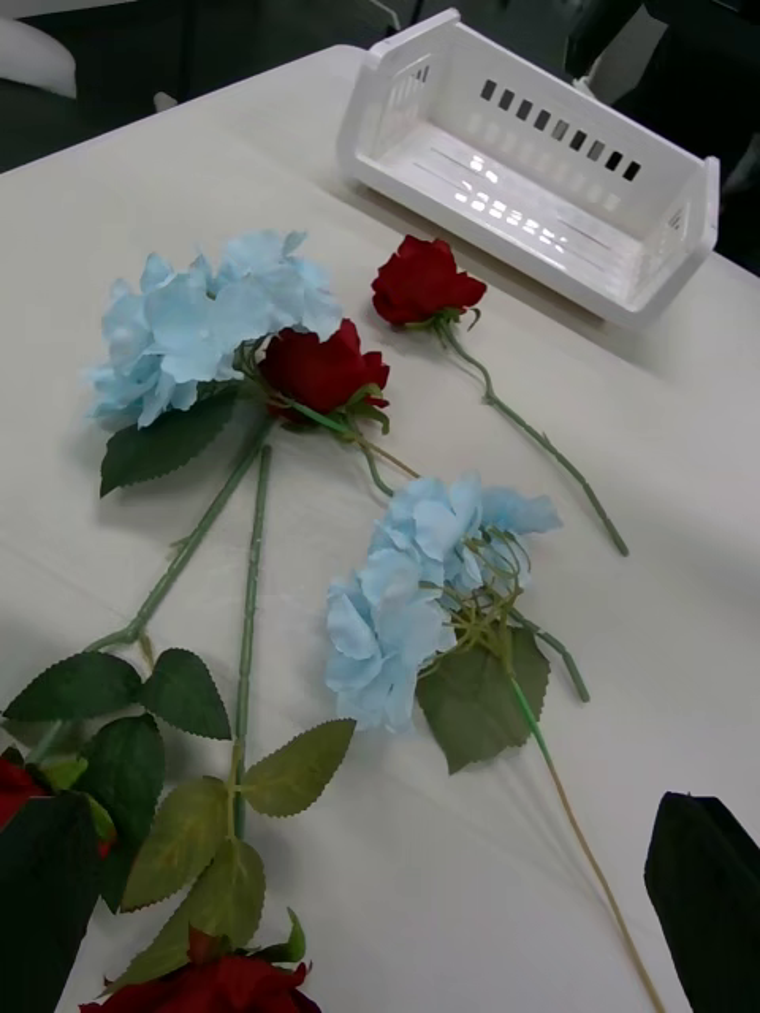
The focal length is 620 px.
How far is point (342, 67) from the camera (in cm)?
83.3
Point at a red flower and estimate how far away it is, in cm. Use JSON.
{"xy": [418, 279], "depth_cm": 51.3}
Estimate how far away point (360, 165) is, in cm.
61.0
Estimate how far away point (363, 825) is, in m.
0.299
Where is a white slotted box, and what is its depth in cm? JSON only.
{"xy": [458, 128], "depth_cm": 79.2}
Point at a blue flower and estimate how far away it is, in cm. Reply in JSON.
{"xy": [379, 630], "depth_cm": 29.3}
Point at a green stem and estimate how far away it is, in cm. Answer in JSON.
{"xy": [444, 328], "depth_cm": 54.8}
